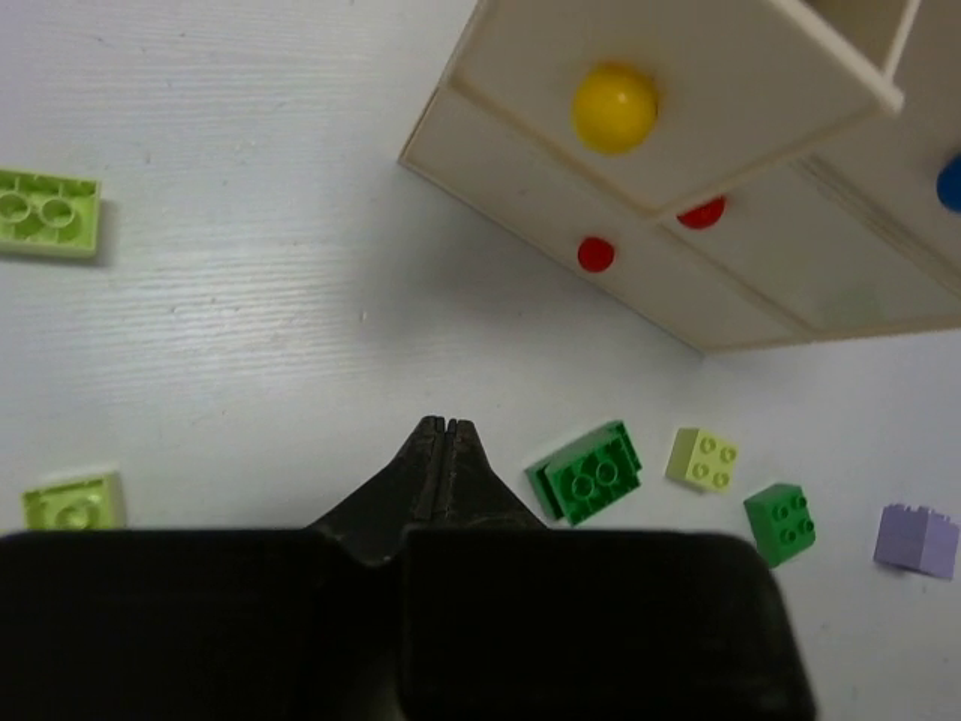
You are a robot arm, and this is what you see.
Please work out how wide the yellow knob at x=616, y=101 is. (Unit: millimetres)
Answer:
18 millimeters.
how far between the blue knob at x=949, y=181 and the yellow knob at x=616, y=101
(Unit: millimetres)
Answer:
119 millimeters.
